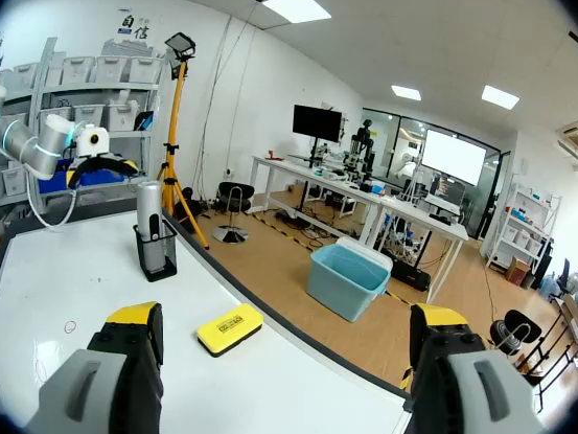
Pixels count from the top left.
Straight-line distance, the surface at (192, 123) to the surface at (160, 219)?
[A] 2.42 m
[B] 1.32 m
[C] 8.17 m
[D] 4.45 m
A
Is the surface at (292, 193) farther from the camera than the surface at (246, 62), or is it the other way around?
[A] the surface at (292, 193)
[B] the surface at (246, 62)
A
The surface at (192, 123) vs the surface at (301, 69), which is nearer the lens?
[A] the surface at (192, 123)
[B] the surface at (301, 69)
A
